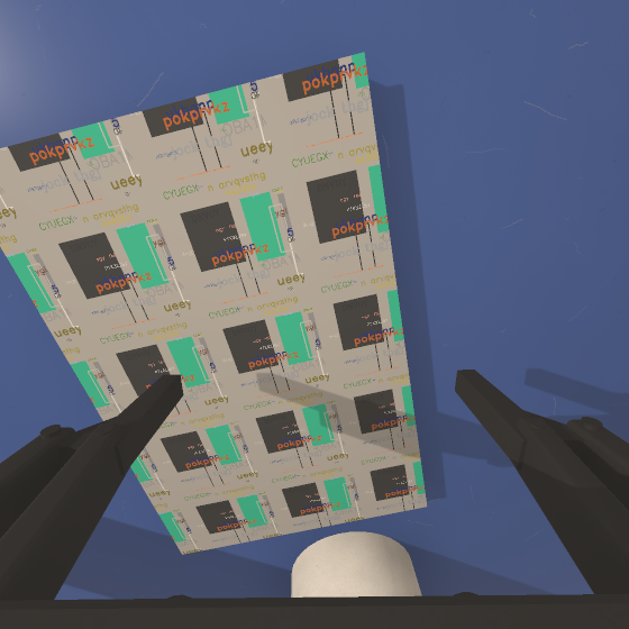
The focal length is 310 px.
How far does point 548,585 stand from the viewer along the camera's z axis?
24.6 centimetres

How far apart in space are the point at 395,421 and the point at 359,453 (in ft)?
0.091

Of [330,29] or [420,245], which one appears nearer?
[330,29]

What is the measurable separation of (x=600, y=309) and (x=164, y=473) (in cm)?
24.8

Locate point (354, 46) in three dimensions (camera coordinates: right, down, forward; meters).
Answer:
(0.015, -0.101, 0.119)

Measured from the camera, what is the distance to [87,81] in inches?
4.70

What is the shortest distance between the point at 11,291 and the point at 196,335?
90mm

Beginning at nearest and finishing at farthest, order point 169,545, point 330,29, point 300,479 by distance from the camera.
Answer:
point 330,29
point 300,479
point 169,545

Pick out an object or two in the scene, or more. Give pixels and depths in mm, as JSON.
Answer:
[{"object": "book", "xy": [231, 299], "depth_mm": 139}]

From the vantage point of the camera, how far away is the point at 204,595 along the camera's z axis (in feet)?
0.769

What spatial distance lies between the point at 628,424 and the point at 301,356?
0.206 metres

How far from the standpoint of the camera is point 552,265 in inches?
6.01

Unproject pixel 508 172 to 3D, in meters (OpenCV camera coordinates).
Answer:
(0.084, -0.062, 0.137)

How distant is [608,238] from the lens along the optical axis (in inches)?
5.86

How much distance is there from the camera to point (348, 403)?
0.530 feet

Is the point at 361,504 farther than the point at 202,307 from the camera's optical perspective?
Yes

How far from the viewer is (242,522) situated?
0.190 m

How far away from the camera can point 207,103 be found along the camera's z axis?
4.43 inches
